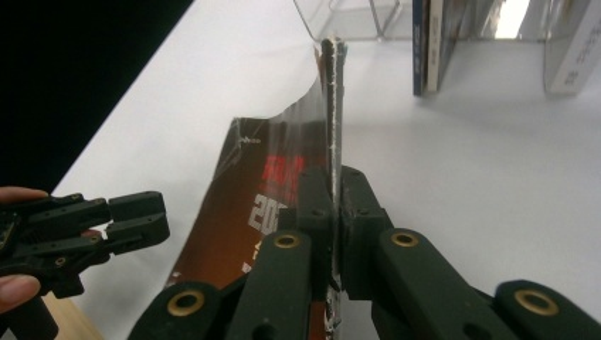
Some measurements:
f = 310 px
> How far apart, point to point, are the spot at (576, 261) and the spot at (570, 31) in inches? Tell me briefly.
Roughly 5.0 inches in a straight line.
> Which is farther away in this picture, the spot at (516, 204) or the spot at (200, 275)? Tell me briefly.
The spot at (200, 275) is the farther one.
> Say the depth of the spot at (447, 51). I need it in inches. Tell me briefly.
Estimated at 8.8 inches.
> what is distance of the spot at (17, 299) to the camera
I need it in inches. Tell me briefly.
7.2 inches, roughly.
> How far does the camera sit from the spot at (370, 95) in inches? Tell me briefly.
10.6 inches or so.
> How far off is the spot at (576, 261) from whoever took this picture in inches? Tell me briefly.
It's roughly 6.3 inches from the lens.
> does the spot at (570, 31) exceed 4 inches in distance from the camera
yes
